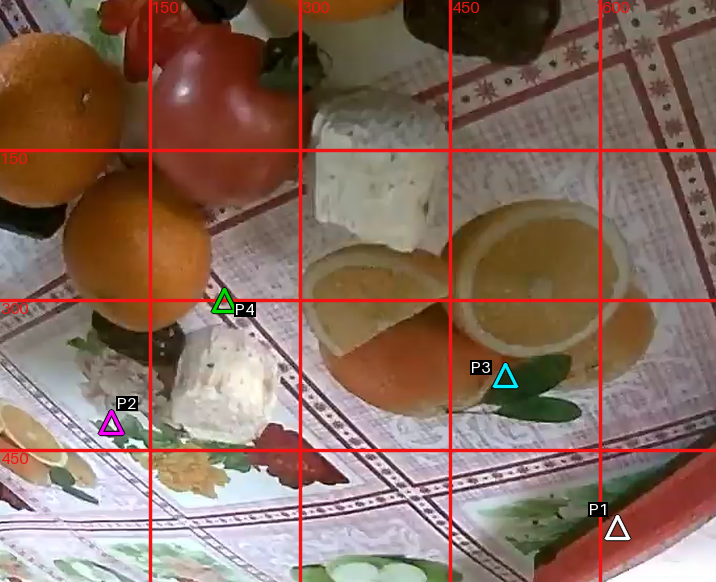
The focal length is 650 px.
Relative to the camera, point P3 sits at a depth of 17.0 cm.
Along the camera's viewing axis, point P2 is 23.3 cm out.
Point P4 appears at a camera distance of 17.2 cm.
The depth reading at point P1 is 18.5 cm.
